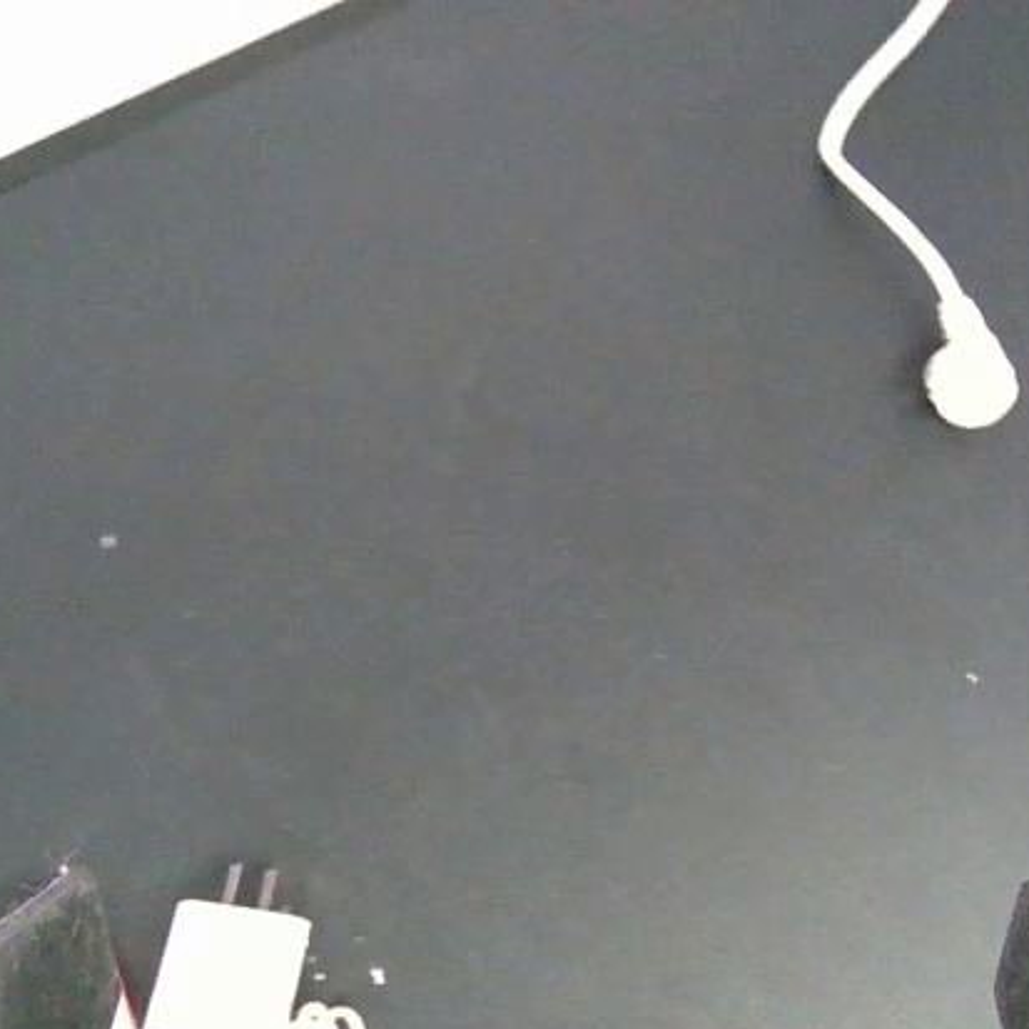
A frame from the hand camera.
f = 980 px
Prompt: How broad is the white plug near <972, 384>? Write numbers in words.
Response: Thirty-four millimetres

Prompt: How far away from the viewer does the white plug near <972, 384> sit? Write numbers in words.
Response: Four hundred twelve millimetres

